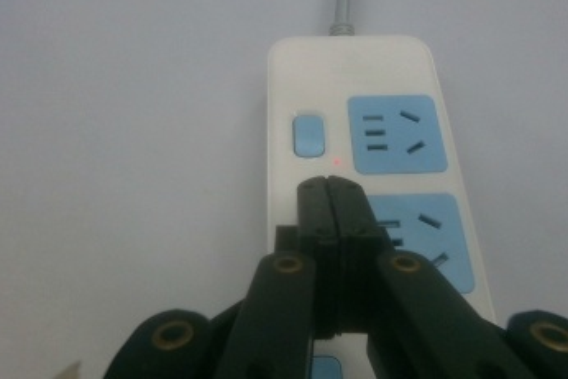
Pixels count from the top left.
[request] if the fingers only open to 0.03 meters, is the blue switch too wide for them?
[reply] No.
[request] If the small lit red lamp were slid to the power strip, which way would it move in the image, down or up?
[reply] Up.
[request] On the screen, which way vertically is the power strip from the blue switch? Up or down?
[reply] Up.
